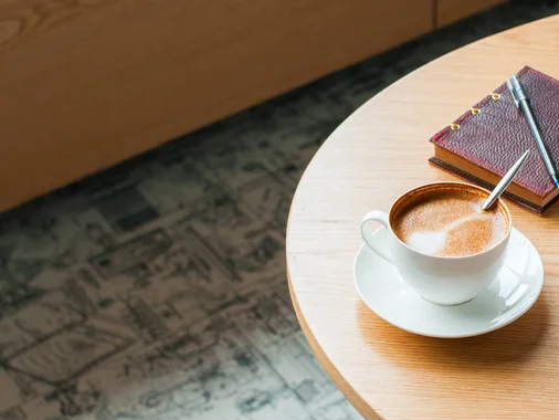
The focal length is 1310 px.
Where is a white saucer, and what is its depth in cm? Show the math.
Pixel: (456, 316)
Edge pixels: (361, 296), (540, 290)
Apparent span = sqrt((540 - 361)^2 + (296 - 290)^2) = 179 px
Physical span: about 14.5 cm
Depth = focal length * physical span / apparent span = 1310 * 14.5 / 179 = 106.1 cm
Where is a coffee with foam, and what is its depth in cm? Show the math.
Pixel: (449, 221)
Edge pixels: (390, 217), (508, 226)
Apparent span = sqrt((508 - 390)^2 + (226 - 217)^2) = 118 px
Physical span: about 9.5 cm
Depth = focal length * physical span / apparent span = 1310 * 9.5 / 118 = 105.5 cm
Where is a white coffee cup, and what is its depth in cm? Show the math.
Pixel: (439, 268)
Edge pixels: (361, 233), (496, 275)
Apparent span = sqrt((496 - 361)^2 + (275 - 233)^2) = 141 px
Physical span: about 11.0 cm
Depth = focal length * physical span / apparent span = 1310 * 11.0 / 141 = 102.2 cm
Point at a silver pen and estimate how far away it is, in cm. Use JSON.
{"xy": [533, 125], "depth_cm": 120.0}
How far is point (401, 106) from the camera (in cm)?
127.6
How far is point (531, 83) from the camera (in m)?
1.25
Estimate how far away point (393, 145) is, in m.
1.23
